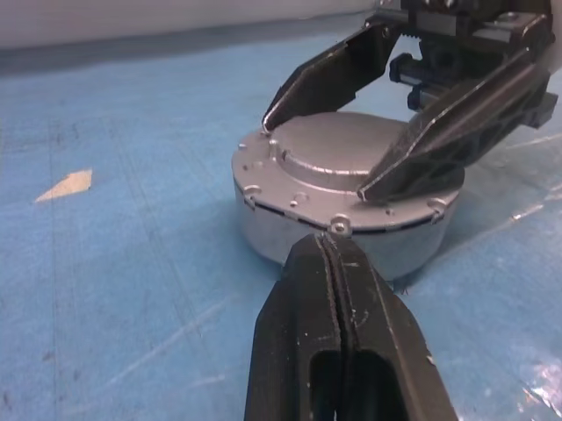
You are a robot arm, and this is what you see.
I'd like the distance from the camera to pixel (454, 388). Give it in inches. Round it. 4
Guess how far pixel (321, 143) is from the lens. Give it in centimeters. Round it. 14
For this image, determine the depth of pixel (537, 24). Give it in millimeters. 116
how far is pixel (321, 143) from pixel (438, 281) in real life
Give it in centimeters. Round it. 8
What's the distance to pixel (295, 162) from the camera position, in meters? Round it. 0.13
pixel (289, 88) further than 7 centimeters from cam yes
